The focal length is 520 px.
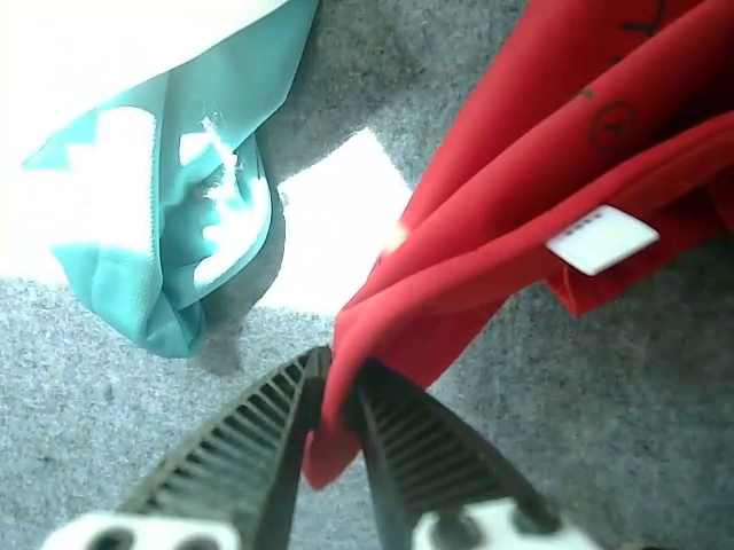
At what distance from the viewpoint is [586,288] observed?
17.1 cm

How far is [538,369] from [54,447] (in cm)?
23.8

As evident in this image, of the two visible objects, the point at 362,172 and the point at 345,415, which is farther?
the point at 362,172

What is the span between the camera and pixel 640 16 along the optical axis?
0.15 meters

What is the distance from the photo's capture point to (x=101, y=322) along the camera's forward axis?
245mm

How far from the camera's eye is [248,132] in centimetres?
19.5

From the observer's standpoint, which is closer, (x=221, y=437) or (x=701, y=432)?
(x=221, y=437)

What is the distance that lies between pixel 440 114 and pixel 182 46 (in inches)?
3.64

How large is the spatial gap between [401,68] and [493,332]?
10.5 centimetres

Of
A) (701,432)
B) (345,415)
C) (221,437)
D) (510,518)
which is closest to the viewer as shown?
(510,518)

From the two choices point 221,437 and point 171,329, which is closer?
point 221,437

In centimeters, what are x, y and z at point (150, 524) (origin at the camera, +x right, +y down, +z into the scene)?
(-3.0, 3.5, 7.4)

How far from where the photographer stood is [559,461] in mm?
197

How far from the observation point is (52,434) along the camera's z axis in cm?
26.2

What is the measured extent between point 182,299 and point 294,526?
4.49 inches

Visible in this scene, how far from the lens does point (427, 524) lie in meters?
0.07

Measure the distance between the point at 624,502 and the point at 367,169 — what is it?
15.7 cm

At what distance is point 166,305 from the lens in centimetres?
20.3

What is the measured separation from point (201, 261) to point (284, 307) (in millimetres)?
39

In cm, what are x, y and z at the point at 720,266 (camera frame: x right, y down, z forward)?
(12.0, -0.3, 17.5)

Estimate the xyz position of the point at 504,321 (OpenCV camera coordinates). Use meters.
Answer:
(0.053, 0.017, 0.196)

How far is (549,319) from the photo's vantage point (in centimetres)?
19.2

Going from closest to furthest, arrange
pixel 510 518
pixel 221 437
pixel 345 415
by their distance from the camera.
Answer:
pixel 510 518
pixel 221 437
pixel 345 415
